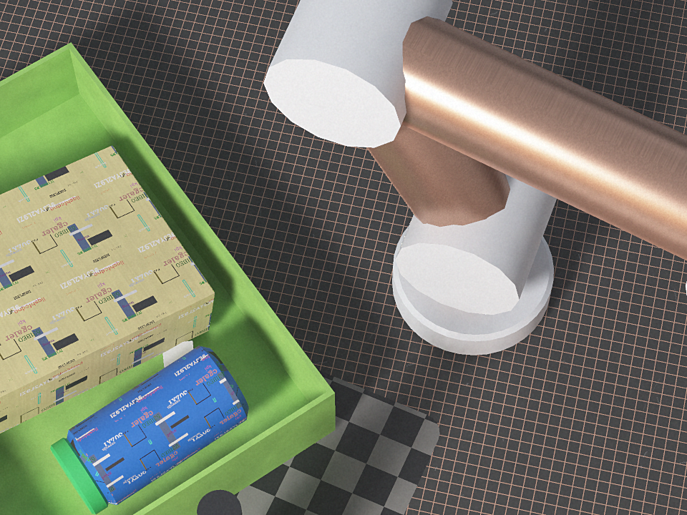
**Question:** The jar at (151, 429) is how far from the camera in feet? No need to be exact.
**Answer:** 5 feet

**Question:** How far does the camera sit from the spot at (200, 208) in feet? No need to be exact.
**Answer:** 5 feet

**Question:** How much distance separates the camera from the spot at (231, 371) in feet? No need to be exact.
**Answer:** 5 feet

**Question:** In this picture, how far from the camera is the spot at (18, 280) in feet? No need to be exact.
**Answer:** 5 feet

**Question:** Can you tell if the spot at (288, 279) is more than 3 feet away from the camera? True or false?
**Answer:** True

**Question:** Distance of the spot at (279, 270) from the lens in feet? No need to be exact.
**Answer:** 5 feet

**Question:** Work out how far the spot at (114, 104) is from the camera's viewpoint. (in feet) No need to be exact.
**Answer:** 5 feet

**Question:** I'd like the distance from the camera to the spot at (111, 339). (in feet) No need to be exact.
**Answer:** 5 feet

